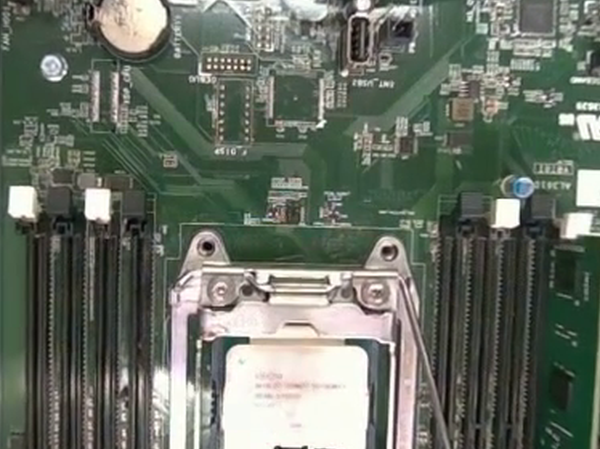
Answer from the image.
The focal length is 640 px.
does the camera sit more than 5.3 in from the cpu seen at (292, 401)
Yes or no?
yes
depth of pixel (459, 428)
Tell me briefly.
Looks like 8.0 in.
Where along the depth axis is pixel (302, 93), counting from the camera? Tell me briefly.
Roughly 7.7 in.
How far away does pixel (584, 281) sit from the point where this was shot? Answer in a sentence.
It's 7.1 in away.
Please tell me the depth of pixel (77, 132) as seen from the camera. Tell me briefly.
Depth: 7.4 in.
